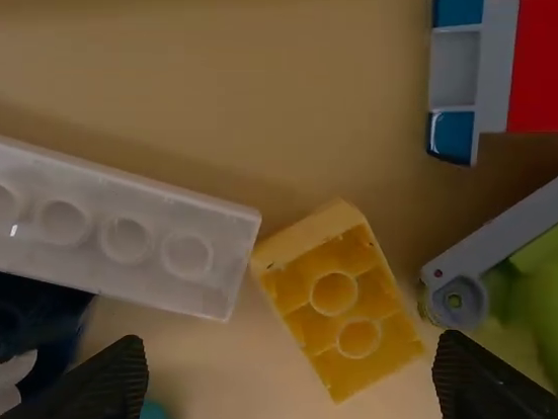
Q1. From this vantage point, how far off is pixel (392, 246)? Report lengths in mm. Format: JSON
A1. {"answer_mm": 129}

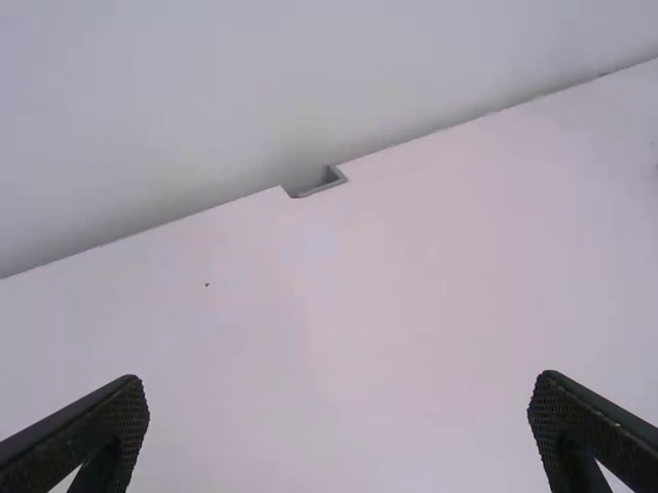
Q2. From this vantage point, how far off is pixel (278, 441)? Report lengths in mm. Format: JSON
A2. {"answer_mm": 242}

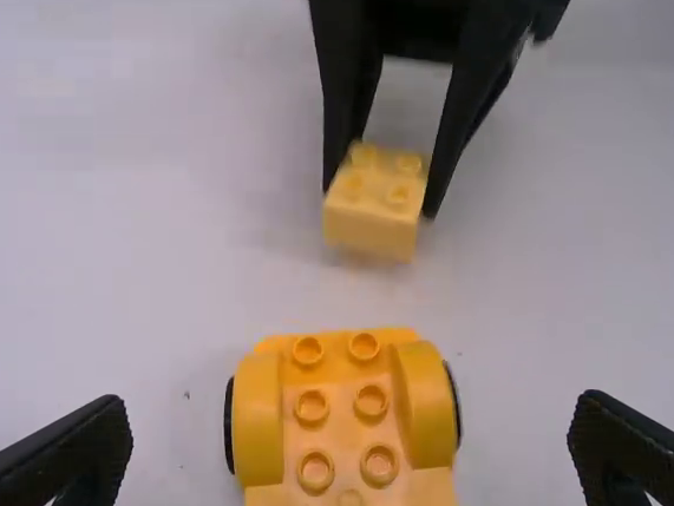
Q3. From this vantage point, how far off is pixel (60, 389)? Report lengths in mm. Format: JSON
A3. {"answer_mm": 156}

